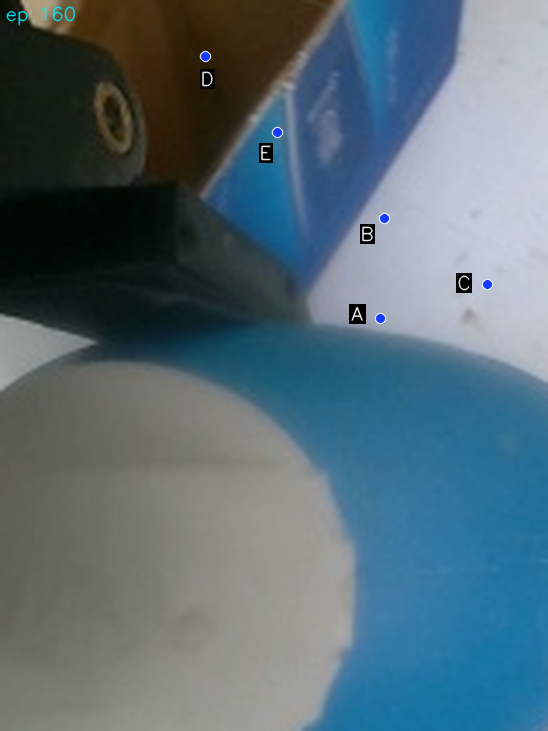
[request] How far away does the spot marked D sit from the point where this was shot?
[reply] around 39.8 centimetres
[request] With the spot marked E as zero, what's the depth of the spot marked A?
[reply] around 12.7 centimetres
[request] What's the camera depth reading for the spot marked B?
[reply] around 43.9 centimetres
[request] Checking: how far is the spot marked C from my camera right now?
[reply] around 41.8 centimetres
